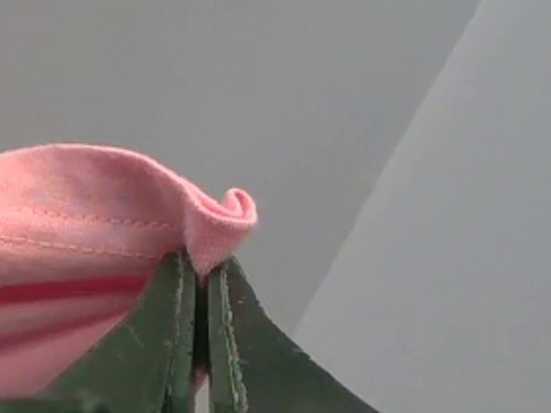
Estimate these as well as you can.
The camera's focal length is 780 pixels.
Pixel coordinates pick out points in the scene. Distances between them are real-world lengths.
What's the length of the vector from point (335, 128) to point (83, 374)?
23.2 inches
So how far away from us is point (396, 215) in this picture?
27.6 inches
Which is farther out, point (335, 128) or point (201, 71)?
point (335, 128)
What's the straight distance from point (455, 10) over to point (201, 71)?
9.9 inches
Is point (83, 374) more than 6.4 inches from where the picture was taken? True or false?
false
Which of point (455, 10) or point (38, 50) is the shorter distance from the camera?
point (38, 50)
